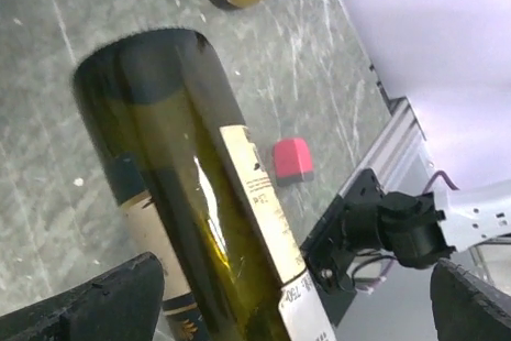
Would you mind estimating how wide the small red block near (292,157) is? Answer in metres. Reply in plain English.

Measured across, the small red block near (292,157) comes to 0.047 m.

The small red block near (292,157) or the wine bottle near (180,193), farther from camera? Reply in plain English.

Of the small red block near (292,157) and the wine bottle near (180,193), the one sitting further away is the small red block.

